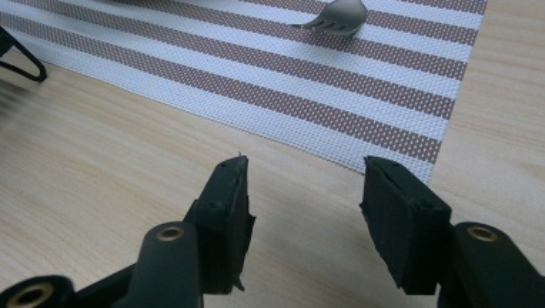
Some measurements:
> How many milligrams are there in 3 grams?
3000 milligrams
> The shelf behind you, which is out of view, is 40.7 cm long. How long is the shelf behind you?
40.7 cm
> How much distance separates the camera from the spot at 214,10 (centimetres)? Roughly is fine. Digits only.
19
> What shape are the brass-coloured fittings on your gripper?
The brass-coloured fittings are round.
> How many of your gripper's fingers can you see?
You can see two gripper fingers.
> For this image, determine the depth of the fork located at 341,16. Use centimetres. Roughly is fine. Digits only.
16
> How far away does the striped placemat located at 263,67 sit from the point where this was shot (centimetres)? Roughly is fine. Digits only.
16
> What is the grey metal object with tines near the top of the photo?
It is a fork.
